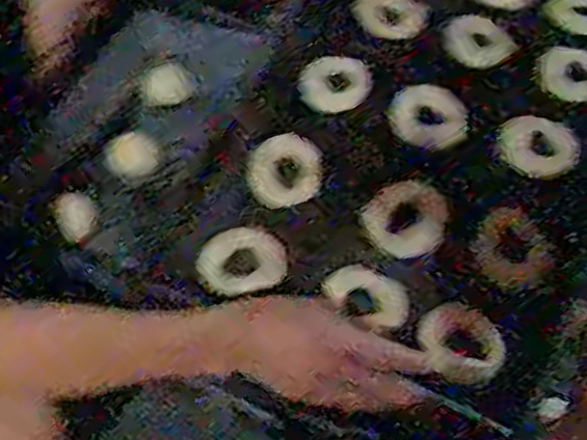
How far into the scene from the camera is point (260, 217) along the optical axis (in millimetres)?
806

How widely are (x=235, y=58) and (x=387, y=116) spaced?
205 mm

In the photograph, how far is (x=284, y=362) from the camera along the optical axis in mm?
655

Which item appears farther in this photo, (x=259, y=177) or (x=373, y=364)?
(x=259, y=177)

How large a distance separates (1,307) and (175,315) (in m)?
0.14

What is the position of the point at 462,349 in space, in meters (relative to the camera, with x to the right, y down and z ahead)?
(0.152, 0.116, 0.737)

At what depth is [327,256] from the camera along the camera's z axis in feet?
2.59

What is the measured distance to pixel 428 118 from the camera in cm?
89.2

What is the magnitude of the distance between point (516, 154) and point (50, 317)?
0.50m

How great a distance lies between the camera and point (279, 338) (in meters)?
0.65

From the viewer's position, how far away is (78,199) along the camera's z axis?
33.81 inches

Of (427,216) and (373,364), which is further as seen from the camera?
(427,216)

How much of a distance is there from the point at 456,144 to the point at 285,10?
0.800 ft

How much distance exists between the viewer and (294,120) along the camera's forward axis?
95.7 centimetres

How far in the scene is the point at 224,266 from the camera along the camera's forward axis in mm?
781

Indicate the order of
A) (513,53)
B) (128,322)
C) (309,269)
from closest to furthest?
(128,322)
(309,269)
(513,53)

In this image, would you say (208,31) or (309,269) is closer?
(309,269)

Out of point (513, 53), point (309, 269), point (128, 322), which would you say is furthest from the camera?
point (513, 53)

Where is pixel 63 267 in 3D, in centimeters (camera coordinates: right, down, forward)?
(-24.3, 5.0, 85.3)

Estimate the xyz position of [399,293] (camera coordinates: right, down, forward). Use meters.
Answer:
(0.102, 0.070, 0.787)

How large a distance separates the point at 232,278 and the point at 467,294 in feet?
0.75

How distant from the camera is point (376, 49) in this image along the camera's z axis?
914mm

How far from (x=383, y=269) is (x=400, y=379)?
16.0 cm
